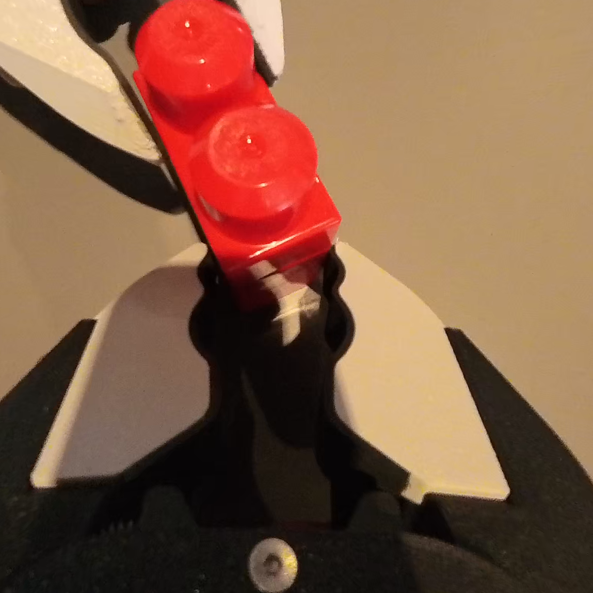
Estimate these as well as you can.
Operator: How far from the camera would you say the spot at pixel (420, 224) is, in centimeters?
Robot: Looks like 16.3 cm.
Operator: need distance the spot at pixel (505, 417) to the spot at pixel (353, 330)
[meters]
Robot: Looks like 0.033 m.
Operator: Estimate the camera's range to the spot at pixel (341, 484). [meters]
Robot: Approximately 0.141 m.
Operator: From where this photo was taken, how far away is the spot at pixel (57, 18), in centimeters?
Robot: 8.6 cm or so.
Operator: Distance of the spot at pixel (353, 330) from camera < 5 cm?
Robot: Nope.
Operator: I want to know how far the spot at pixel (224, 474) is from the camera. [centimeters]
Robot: Roughly 14.0 cm.
